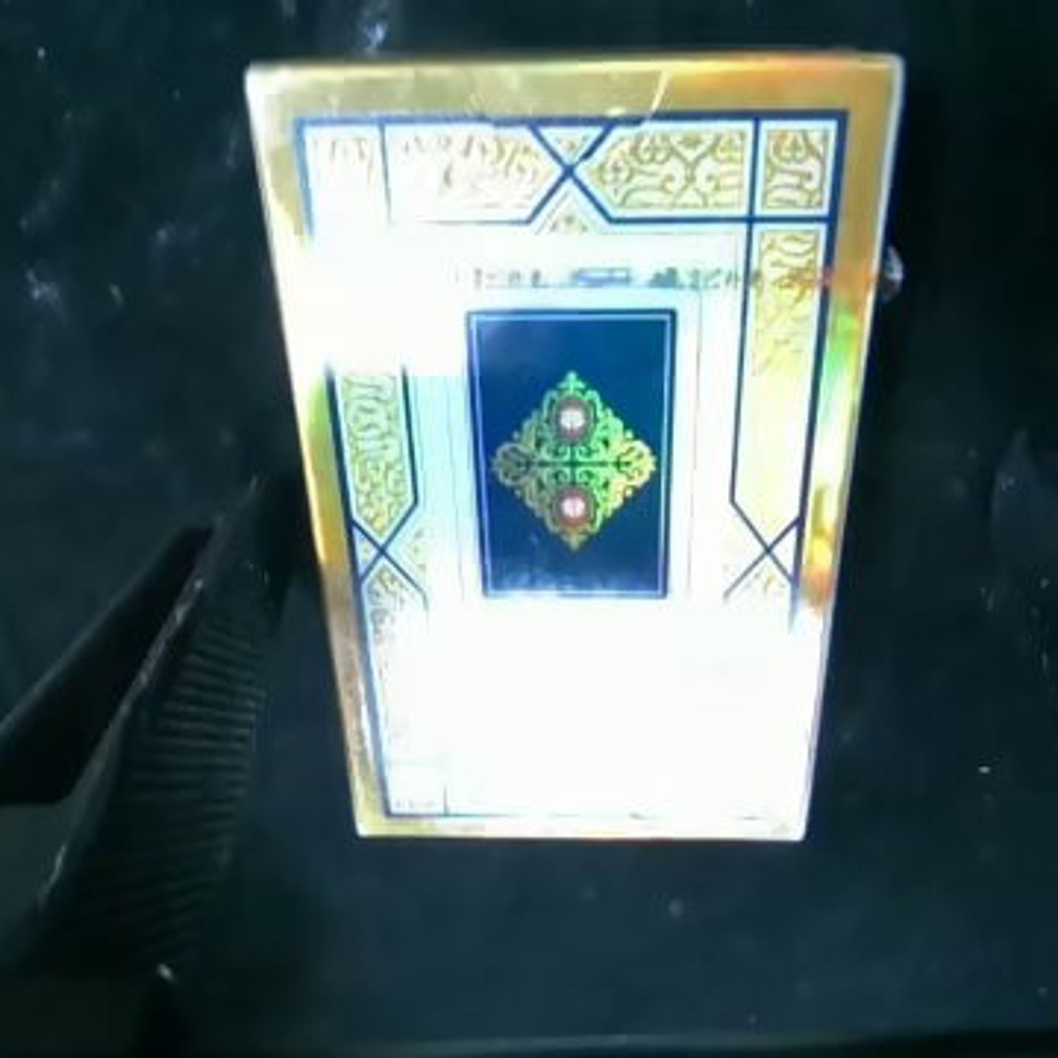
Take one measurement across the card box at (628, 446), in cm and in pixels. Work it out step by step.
Real span ≈ 5.9 cm
Opposite edges: (304, 446), (850, 446)
Span in pixels = 850 - 304 = 546 px
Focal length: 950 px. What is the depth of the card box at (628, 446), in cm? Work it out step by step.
Depth = focal length · real span / span in pixels = 950 · 5.9 / 546 = 10.3 cm
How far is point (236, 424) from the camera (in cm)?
12.1
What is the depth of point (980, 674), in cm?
13.4
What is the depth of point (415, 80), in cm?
8.7
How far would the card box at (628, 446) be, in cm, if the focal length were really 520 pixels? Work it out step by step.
Depth = focal length · real span / span in pixels = 520 · 5.9 / 546 = 5.6 cm
